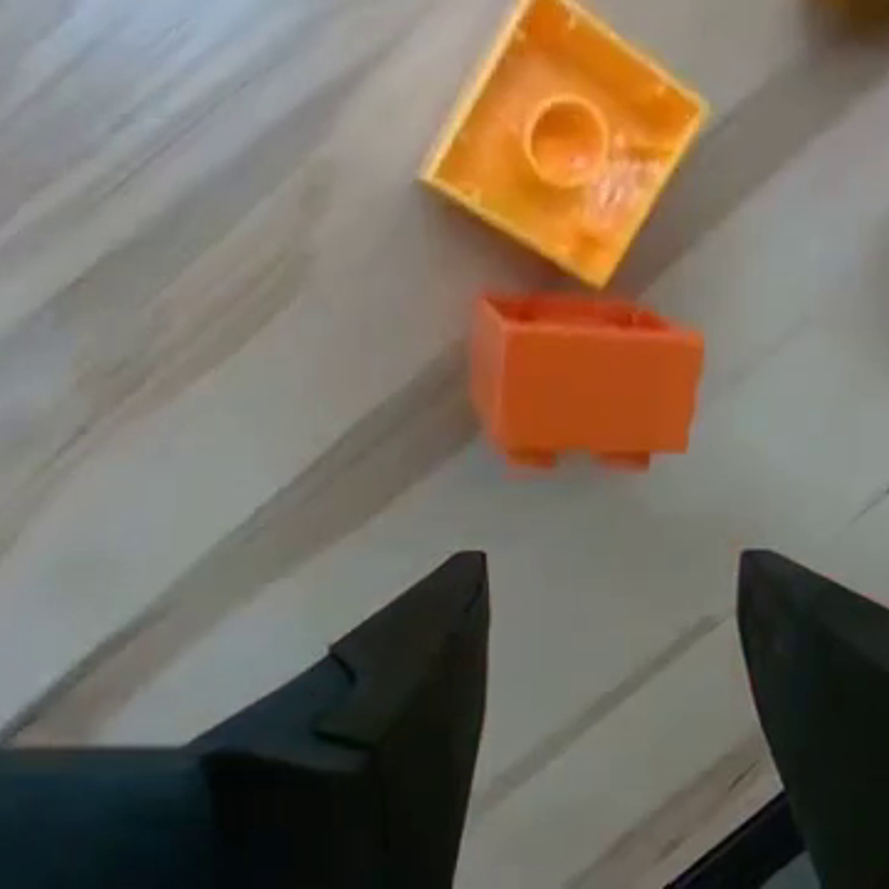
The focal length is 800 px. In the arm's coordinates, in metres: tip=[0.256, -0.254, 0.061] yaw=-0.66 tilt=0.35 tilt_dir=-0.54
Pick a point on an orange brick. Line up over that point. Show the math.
Orange brick: at (584, 379)
Where the gripper would land: (499, 471)
Offset right in the picture: about 0.003 m
Offset up in the picture: about 0.026 m
Picture right, in the arm's axes = (cos(yaw), sin(yaw)) = (cos(-0.66), sin(-0.66)) = (0.790, -0.613)
Picture up, in the arm's axes = (-sin(yaw), cos(yaw)) = (0.613, 0.790)
Move = offset right * picture right + offset up * picture up = 0.003 * (0.790, -0.613) + 0.026 * (0.613, 0.790) = (0.018, 0.019) m
Goal = tip + move = (0.256, -0.254) + (0.018, 0.019) = (0.274, -0.235) m
Distance to move = sqrt(0.018^2 + 0.019^2) = 0.026 m
Lined up already (within 0.02 m)? 0.026 >= 0.02, so no
